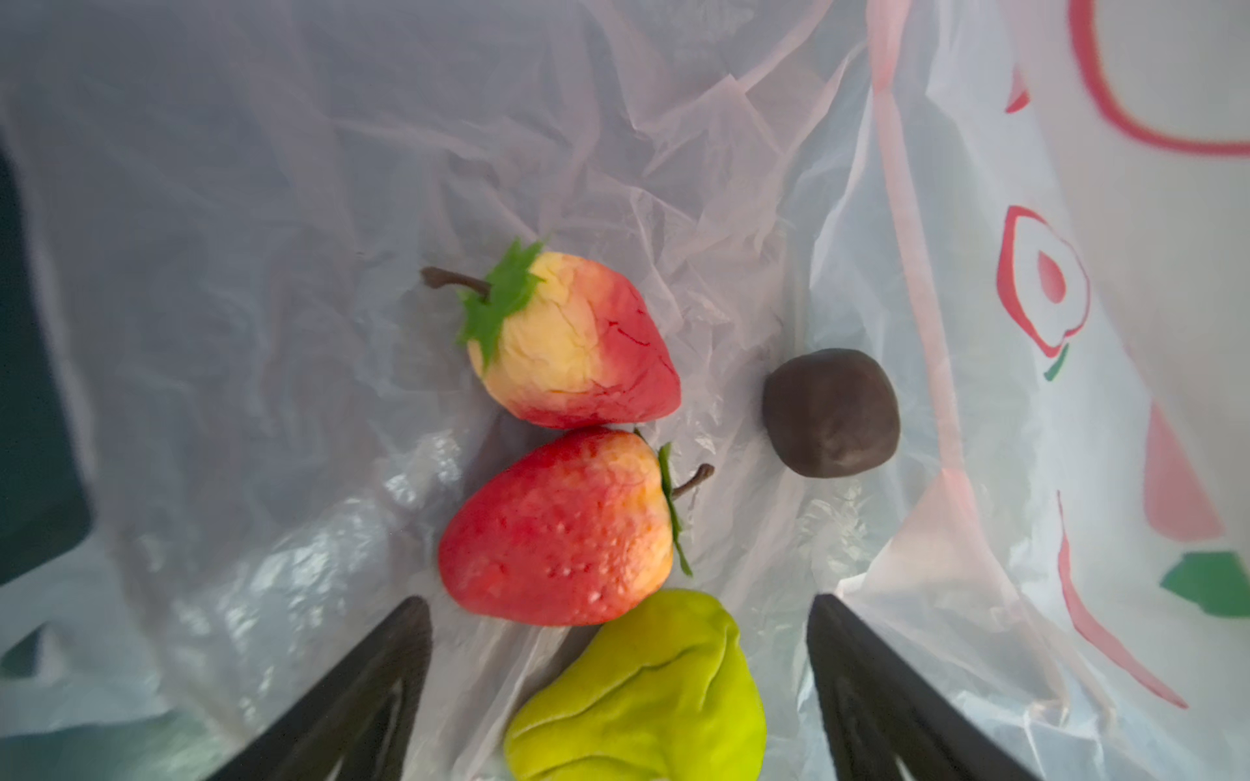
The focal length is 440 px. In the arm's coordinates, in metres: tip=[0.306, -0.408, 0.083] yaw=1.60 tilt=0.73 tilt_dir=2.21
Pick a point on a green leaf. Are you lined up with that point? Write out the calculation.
Green leaf: at (510, 278)
Where the gripper would land if lowered vertically: (543, 570)
Error right in the picture ≈ -0.003 m
Error up in the picture ≈ 0.076 m
Picture right, in the arm's axes = (cos(yaw), sin(yaw)) = (cos(1.60), sin(1.60)) = (-0.029, 1.000)
Picture up, in the arm's axes = (-sin(yaw), cos(yaw)) = (-1.000, -0.029)
Move = error right · picture right + error up · picture up = -0.003 · (-0.029, 1.000) + 0.076 · (-1.000, -0.029) = (-0.076, -0.005) m
New position = tip + move = (0.306, -0.408) + (-0.076, -0.005) = (0.230, -0.413) m
Distance to move = √((-0.076)² + (-0.005)²) = 0.076 m
Lined up (within 0.02 m)? 0.076 ≥ 0.02, so no
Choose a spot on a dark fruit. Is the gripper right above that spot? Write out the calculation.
Dark fruit: at (831, 402)
Where the gripper would land if lowered vertically: (543, 570)
Error right in the picture ≈ 0.126 m
Error up in the picture ≈ 0.035 m
Picture right, in the arm's axes = (cos(yaw), sin(yaw)) = (cos(1.60), sin(1.60)) = (-0.029, 1.000)
Picture up, in the arm's axes = (-sin(yaw), cos(yaw)) = (-1.000, -0.029)
Move = error right · picture right + error up · picture up = 0.126 · (-0.029, 1.000) + 0.035 · (-1.000, -0.029) = (-0.039, 0.125) m
New position = tip + move = (0.306, -0.408) + (-0.039, 0.125) = (0.267, -0.283) m
Distance to move = √((-0.039)² + 0.125²) = 0.131 m
Lined up (within 0.02 m)? 0.131 ≥ 0.02, so no
